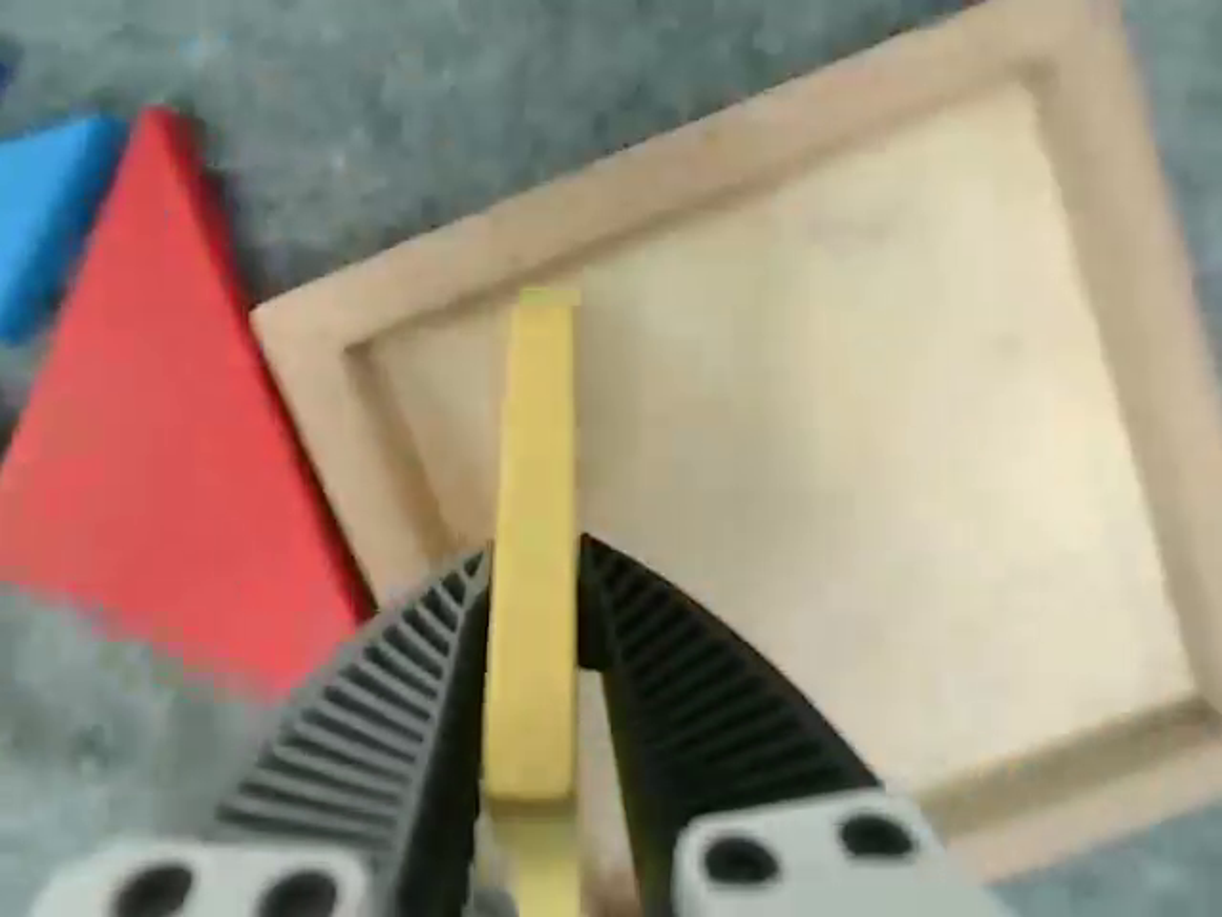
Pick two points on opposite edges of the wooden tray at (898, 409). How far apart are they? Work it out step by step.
Physical size ≈ 11.6 cm
Edge pixels: (671, 134), (970, 858)
Size in the image = sqrt((970 - 671)^2 + (858 - 134)^2) = 783 px
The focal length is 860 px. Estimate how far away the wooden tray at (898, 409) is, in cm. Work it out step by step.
Distance = focal length * physical size / size in the image = 860 * 11.6 / 783 = 12.7 cm
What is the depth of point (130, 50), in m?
0.122
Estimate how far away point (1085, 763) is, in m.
0.134
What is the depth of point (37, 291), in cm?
12.0
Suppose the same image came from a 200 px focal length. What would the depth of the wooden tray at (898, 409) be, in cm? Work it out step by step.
Distance = focal length * physical size / size in the image = 200 * 11.6 / 783 = 3.0 cm
